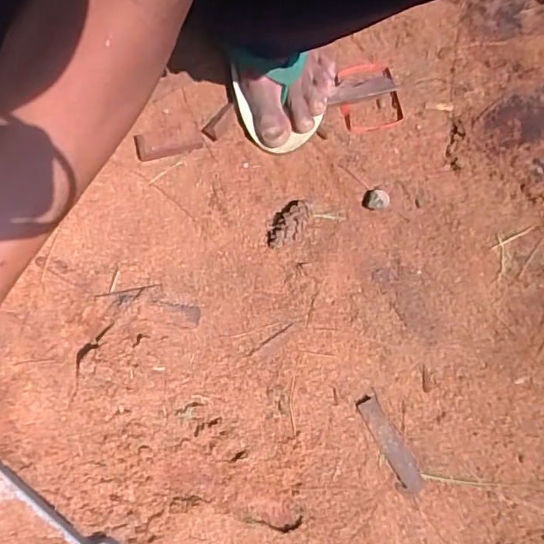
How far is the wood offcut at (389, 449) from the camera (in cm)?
47.6
